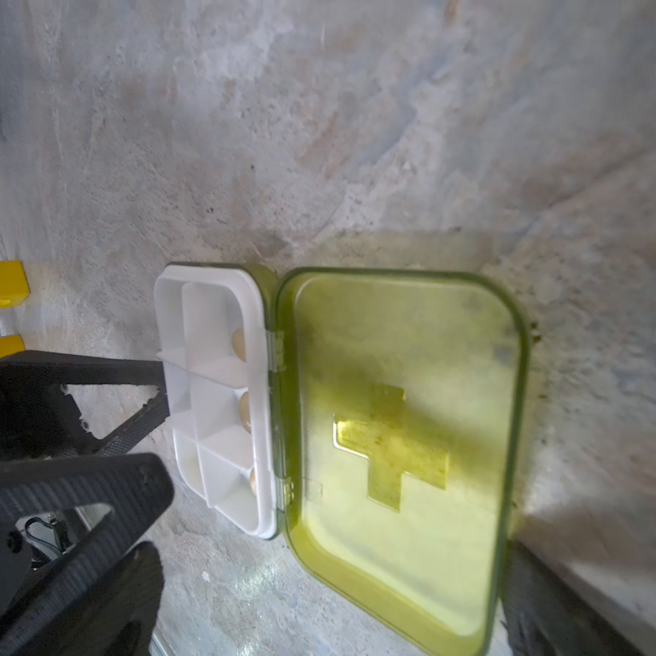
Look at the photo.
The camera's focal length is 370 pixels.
Keeping the cross where it is, which way must the yellow block near 1,288 be moved to reach it, right or left? right
The yellow block near 1,288 doesn't move, so does the cross have to travel farther from the camera or closer to the camera to get to it? farther
The cross is the goal: which vertical direction on screen gets the yellow block near 1,288 there? down
